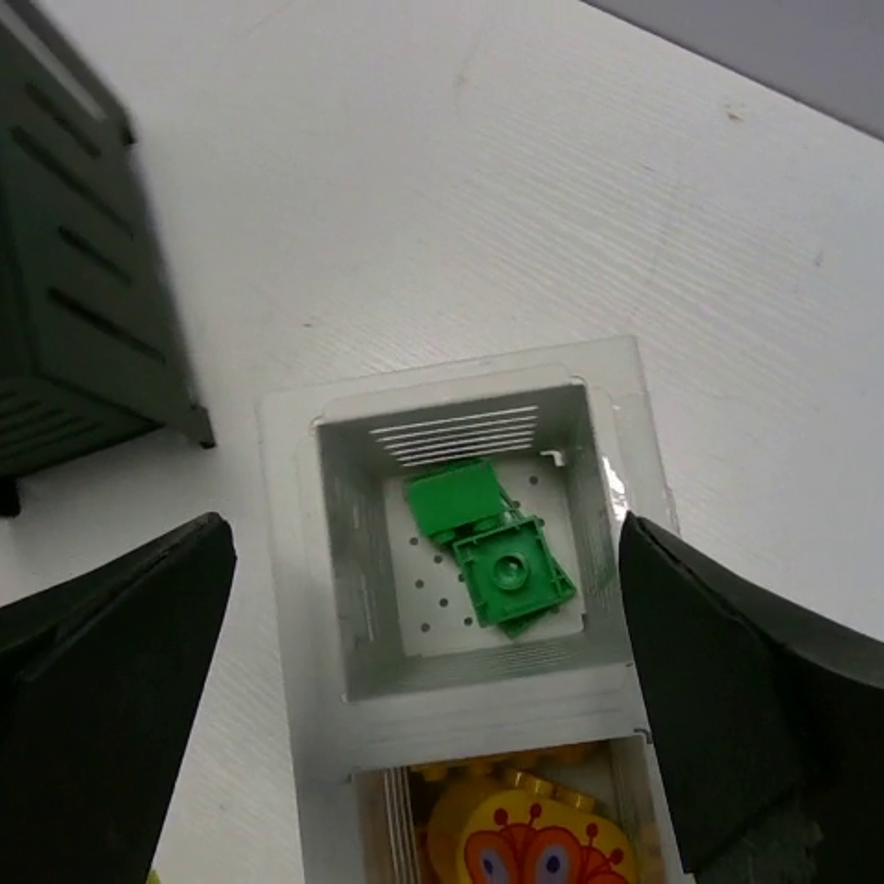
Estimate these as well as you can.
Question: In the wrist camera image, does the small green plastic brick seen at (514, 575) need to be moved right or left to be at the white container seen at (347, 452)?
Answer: left

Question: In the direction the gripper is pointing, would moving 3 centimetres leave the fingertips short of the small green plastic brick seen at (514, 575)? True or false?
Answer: true

